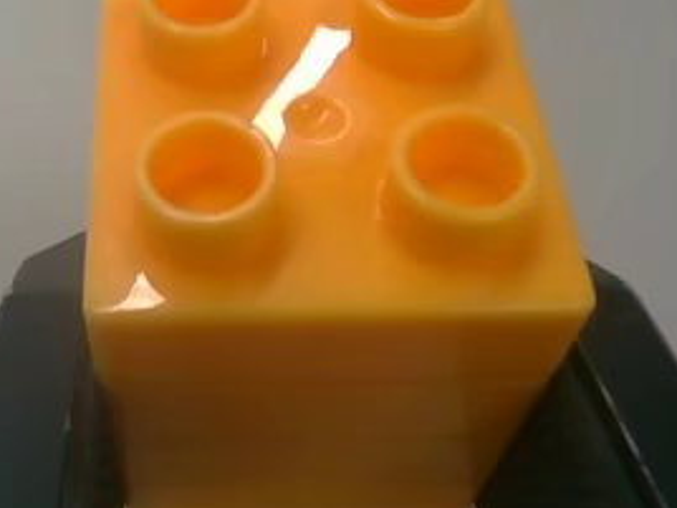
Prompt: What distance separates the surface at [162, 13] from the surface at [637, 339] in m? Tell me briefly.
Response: That's roughly 0.042 meters.

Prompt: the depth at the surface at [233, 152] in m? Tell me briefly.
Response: Estimated at 0.068 meters.

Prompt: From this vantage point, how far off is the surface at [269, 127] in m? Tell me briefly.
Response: 0.074 meters or so.

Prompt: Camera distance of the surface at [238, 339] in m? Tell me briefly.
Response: Roughly 0.066 meters from the viewpoint.

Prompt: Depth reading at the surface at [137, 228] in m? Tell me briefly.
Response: 0.066 meters from the camera.

